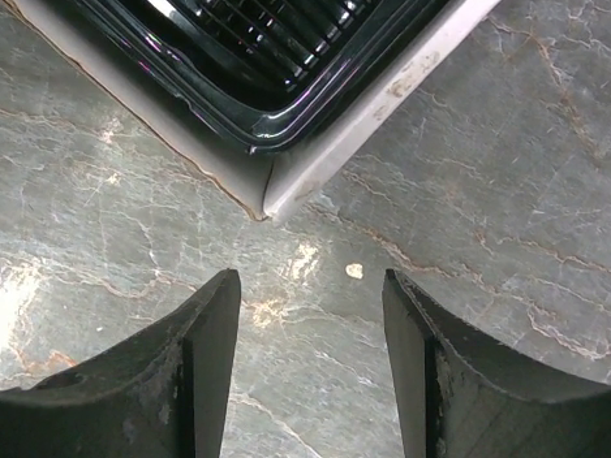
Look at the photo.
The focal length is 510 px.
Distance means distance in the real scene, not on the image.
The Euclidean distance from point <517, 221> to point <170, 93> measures 13 cm.
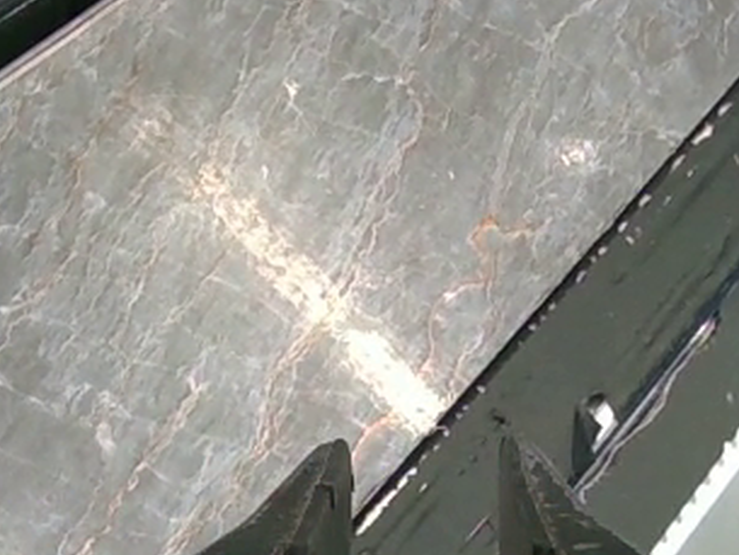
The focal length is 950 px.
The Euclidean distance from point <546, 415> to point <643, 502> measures 7 cm.
